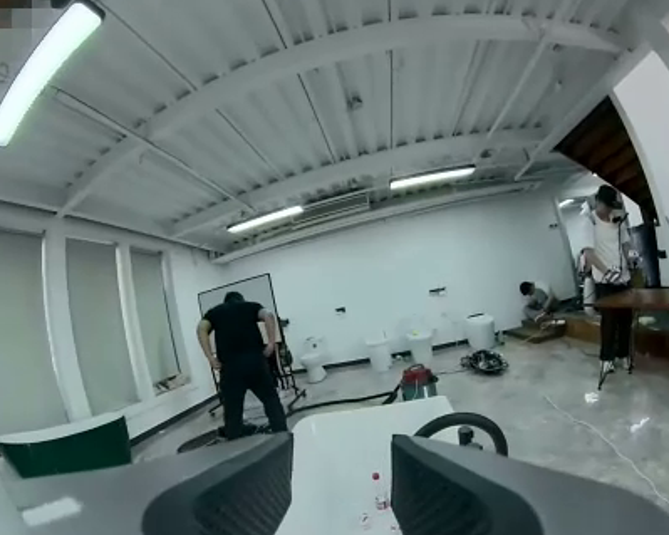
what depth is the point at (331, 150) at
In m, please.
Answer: approx. 3.037 m
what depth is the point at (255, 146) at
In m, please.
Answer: approx. 2.663 m
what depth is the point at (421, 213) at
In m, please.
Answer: approx. 4.645 m
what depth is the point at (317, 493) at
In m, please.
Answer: approx. 0.861 m
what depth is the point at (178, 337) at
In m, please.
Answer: approx. 3.668 m
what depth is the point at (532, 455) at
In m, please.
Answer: approx. 1.032 m
